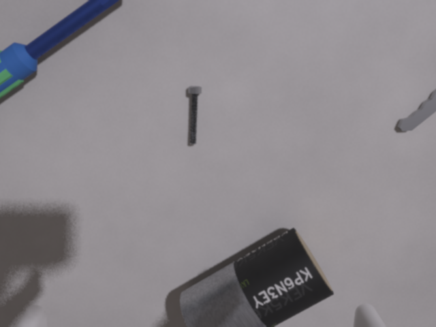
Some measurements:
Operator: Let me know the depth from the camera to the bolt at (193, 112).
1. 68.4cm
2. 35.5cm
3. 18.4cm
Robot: 3
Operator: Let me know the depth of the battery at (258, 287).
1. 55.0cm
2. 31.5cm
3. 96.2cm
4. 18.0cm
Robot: 4
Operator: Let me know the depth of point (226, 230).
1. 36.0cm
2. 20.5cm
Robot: 2
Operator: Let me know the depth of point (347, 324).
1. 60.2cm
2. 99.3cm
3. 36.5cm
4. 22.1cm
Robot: 4
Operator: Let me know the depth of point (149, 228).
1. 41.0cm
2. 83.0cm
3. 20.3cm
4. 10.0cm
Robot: 3
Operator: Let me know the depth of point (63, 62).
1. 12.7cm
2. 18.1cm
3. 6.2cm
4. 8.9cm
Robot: 2
